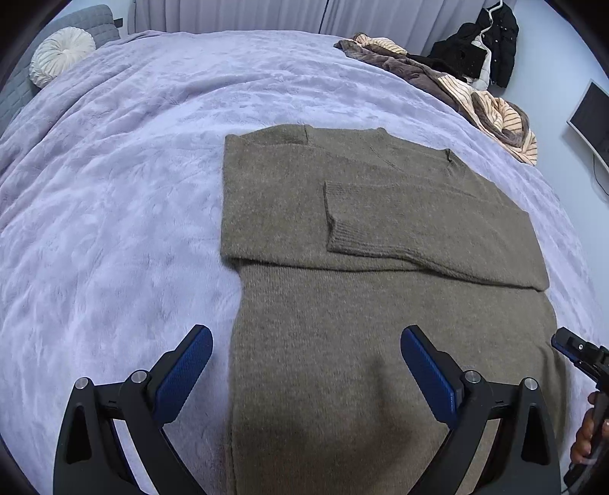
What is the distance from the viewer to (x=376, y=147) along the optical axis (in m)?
0.271

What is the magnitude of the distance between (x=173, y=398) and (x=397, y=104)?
1.654 ft

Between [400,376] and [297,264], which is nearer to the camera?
[400,376]

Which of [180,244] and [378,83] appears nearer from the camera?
[180,244]

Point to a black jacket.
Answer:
[503, 48]

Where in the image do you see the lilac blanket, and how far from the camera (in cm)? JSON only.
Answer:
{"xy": [114, 190], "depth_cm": 18.5}

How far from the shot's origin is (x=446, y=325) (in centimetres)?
16.1

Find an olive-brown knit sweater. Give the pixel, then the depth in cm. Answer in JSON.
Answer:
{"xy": [362, 305], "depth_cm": 16.2}

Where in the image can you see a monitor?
[594, 118]

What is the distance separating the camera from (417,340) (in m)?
0.093

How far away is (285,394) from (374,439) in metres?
0.064

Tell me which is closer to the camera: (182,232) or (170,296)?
(170,296)

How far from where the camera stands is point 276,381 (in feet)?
0.411

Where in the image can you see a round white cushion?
(61, 57)

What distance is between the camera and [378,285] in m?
0.174

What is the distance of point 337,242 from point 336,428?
134mm

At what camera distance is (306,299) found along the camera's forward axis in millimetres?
159

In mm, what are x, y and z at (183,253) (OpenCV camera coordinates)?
(-98, -5, 169)

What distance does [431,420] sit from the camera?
0.118m

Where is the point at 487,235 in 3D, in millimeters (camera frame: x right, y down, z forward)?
(218, -30, 221)

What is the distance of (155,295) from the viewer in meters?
0.147

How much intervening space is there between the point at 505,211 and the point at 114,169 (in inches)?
21.71
